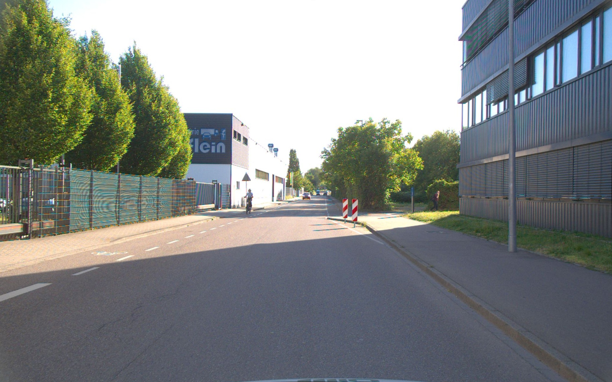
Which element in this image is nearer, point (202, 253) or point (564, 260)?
point (564, 260)

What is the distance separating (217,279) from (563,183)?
39.7 ft

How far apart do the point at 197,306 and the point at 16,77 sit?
11.7m

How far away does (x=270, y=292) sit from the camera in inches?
320

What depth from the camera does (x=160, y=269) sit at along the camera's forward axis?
1040 cm

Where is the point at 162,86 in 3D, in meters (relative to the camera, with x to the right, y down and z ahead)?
(-7.58, -4.94, 26.32)

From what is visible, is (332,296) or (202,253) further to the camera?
(202,253)

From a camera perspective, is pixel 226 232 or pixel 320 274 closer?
pixel 320 274

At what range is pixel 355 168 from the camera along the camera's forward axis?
157 ft

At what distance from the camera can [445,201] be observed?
4543 centimetres

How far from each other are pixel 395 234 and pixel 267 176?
194 feet

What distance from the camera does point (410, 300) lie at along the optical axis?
7697mm

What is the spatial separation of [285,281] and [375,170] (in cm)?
3816

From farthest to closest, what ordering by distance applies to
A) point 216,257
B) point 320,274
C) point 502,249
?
point 502,249
point 216,257
point 320,274

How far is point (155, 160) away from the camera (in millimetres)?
25368

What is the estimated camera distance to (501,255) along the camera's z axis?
478 inches

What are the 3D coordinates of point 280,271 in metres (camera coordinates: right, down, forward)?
(-0.61, 1.59, 10.24)

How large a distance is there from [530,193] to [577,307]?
13.1m

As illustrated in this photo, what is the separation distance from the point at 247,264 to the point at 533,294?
5.82 metres

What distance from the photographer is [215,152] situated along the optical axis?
4659 cm

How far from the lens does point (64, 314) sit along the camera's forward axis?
21.7 feet

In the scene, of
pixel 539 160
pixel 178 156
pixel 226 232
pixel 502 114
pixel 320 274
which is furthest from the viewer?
pixel 178 156

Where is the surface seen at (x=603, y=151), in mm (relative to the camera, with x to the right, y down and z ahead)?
(7908, -934, 13915)
